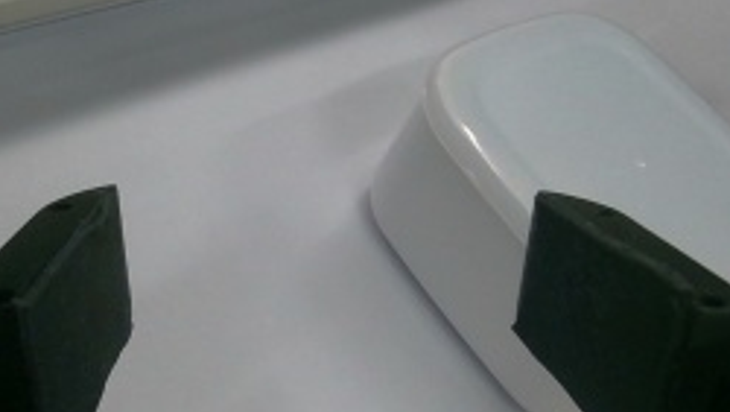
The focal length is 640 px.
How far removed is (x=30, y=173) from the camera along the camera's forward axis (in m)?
0.19

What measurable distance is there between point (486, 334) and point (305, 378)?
0.202 feet

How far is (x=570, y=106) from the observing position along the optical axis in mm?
216

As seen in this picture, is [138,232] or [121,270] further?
[138,232]

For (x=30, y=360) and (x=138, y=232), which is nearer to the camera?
(x=30, y=360)

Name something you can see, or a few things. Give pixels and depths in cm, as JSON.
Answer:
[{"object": "container", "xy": [611, 173], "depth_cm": 20.4}]

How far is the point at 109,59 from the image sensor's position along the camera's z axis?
0.23m

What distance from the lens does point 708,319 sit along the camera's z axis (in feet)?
0.26

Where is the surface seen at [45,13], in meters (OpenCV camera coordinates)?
(-0.118, -0.072, 0.226)

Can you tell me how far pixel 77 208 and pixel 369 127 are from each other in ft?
0.61

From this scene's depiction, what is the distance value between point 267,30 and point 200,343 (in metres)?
0.15

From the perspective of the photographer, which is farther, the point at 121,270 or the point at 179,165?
the point at 179,165

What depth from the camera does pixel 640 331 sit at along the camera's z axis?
8.6cm

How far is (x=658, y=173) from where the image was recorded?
0.704 ft

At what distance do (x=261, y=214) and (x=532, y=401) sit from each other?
10.9cm

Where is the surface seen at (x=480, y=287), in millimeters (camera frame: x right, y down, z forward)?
(36, 26, 206)

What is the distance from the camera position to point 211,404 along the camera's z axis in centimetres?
17.5

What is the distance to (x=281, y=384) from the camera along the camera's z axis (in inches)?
7.41
